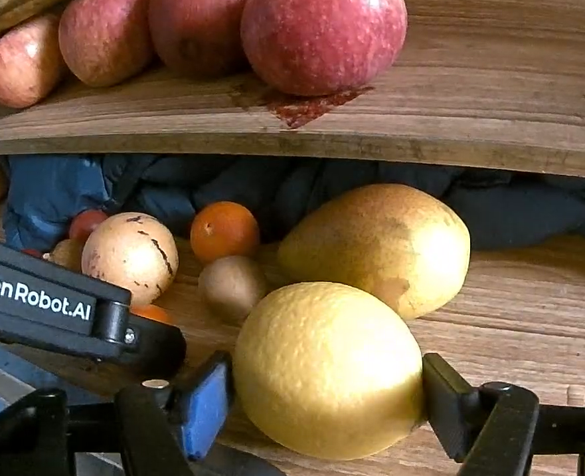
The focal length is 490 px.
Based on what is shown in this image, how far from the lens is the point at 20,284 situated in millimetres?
127

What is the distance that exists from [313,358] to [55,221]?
21.9 centimetres

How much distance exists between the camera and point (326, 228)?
0.185 meters

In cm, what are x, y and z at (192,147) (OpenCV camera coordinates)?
(-4.5, -4.0, 21.8)

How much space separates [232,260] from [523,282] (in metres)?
0.125

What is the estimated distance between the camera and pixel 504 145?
16.0cm

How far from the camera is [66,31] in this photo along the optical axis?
9.56 inches

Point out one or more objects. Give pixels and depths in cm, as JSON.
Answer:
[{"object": "lemon", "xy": [329, 369], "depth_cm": 11.8}, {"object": "shelf", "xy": [521, 106], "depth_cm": 17.2}]

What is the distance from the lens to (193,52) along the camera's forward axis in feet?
0.730

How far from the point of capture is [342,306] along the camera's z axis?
0.423ft

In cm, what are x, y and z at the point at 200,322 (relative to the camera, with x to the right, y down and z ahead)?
(-4.2, 3.8, 22.0)

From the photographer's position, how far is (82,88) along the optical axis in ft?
0.946

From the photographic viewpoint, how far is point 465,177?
0.196 meters

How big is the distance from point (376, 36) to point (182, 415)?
0.149 m

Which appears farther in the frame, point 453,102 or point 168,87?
point 168,87

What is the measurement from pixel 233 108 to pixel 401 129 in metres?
0.079

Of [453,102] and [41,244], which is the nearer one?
[453,102]
